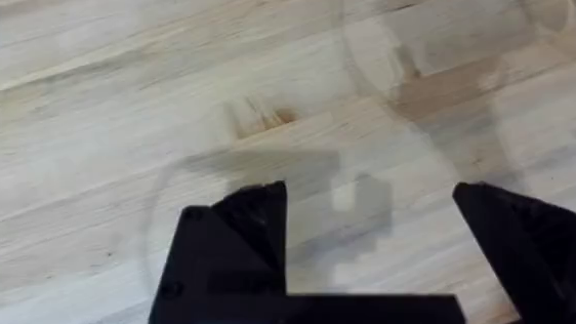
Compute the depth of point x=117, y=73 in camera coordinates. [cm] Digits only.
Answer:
42.9
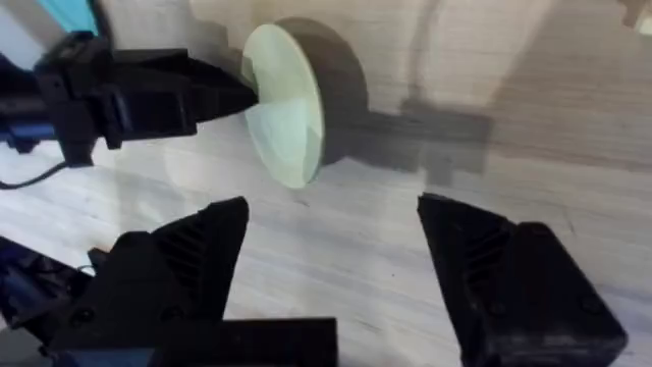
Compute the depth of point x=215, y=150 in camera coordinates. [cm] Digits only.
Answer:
35.4
